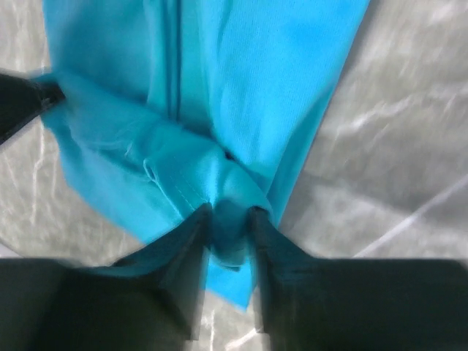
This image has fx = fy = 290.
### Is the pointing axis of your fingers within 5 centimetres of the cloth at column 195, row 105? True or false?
true

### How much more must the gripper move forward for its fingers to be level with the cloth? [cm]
6.8 centimetres

